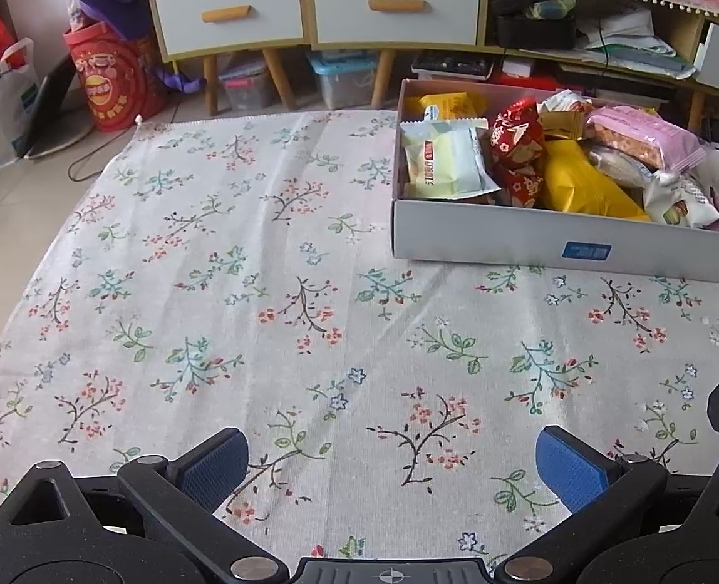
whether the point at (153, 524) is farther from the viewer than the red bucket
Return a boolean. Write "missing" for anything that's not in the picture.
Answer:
False
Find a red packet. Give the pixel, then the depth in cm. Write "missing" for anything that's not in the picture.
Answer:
(518, 138), 28.4 cm
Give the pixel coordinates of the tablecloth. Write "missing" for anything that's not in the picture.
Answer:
(243, 288)
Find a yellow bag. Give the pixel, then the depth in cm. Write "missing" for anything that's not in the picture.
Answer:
(581, 184), 27.8 cm
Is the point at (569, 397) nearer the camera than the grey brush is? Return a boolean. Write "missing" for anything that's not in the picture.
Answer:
missing
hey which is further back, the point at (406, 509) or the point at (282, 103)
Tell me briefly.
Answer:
Probably the point at (282, 103).
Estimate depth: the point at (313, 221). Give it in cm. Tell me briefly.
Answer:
Its depth is about 33.9 cm.
